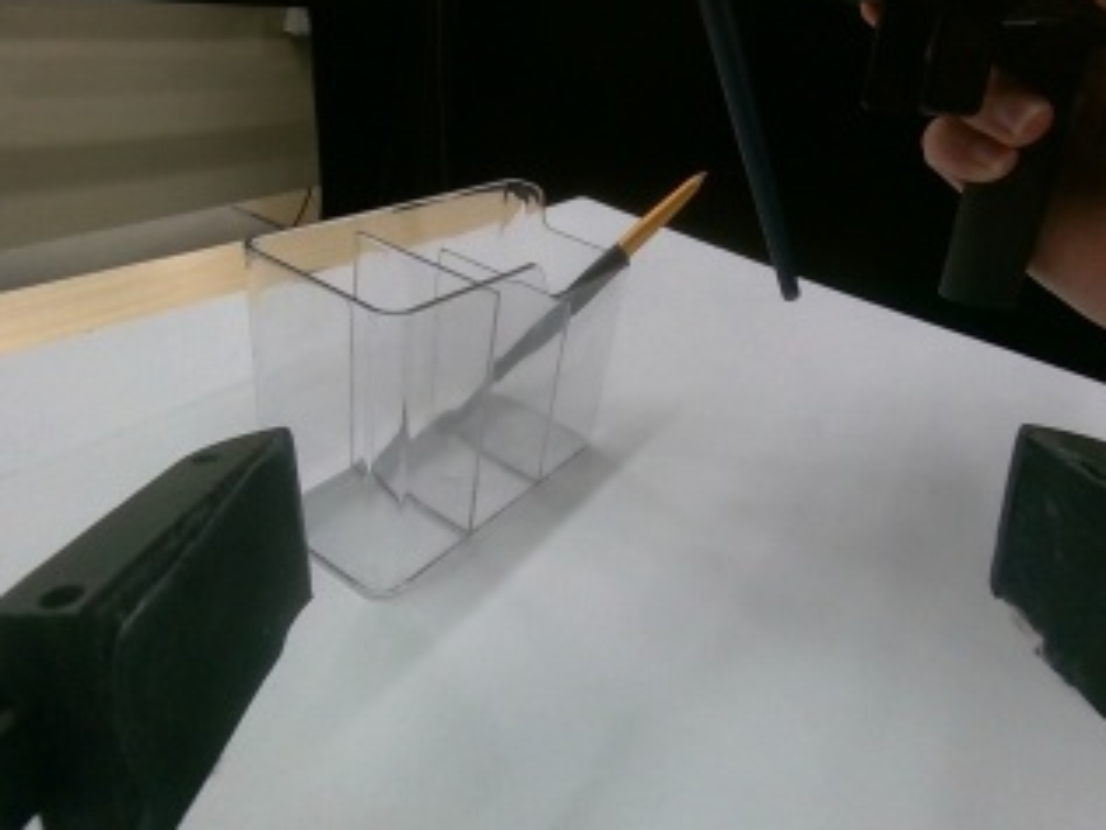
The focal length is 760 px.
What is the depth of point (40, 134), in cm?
127.1
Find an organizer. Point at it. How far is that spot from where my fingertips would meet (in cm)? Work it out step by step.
Where the fingertips would meet: at (638, 460), depth ~ 11.4 cm
Organizer: at (432, 344), depth ~ 20.3 cm
Forward = object depth - fingertip depth = 20.3 - 11.4 = 8.9 cm
Right of the fingertips ~ -4.8 cm
Down from the fingertips ~ -2.5 cm
Straight-line distance = sqrt(forward**2 + right**2 + down**2) = sqrt(8.9**2 + (-4.8)**2 + (-2.5)**2) = 10.4 cm
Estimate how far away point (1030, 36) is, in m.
0.201
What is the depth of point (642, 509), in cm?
30.1
